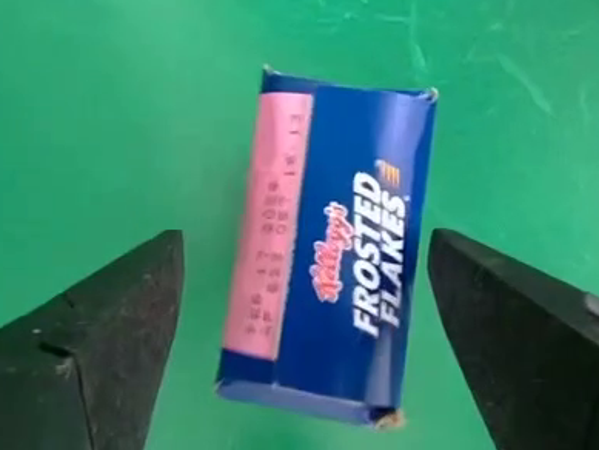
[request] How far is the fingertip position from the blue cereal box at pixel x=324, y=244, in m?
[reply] Distance is 0.007 m.
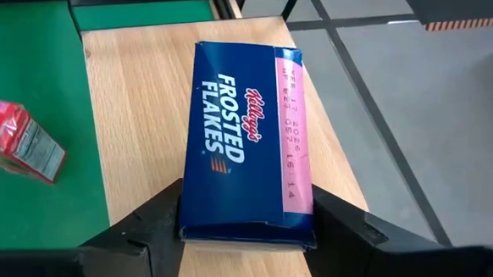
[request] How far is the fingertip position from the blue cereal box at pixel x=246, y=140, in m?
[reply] Distance is 0.031 m.
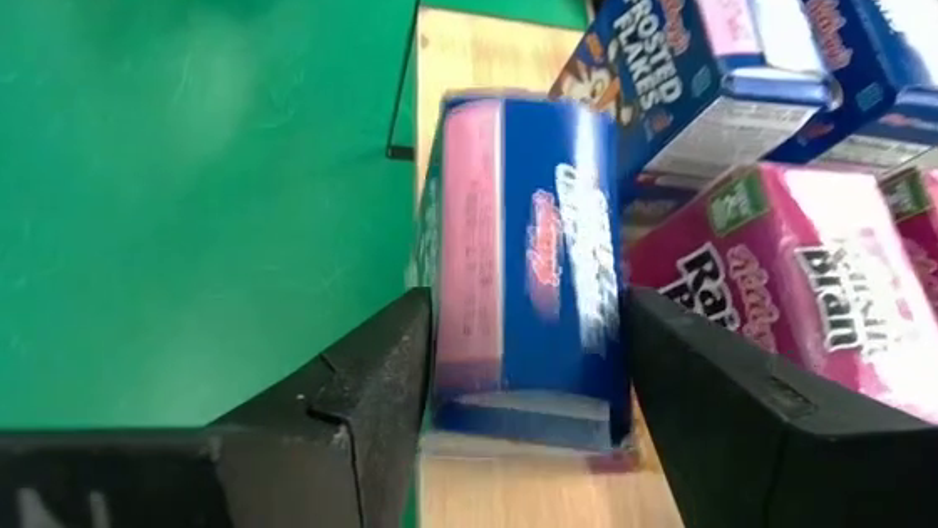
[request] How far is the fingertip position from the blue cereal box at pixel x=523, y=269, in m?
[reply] Distance is 0.014 m.
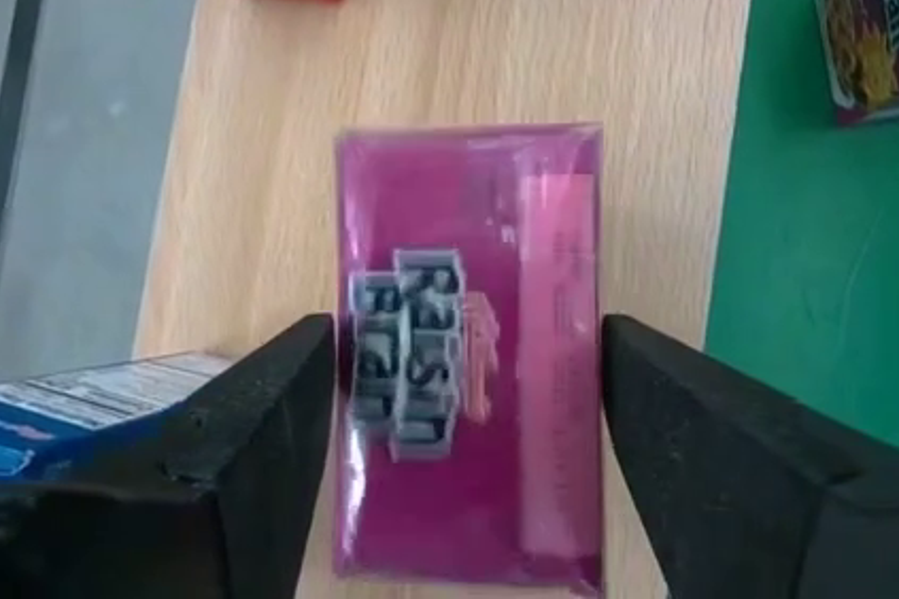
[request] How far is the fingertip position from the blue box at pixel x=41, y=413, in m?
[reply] Distance is 0.098 m.
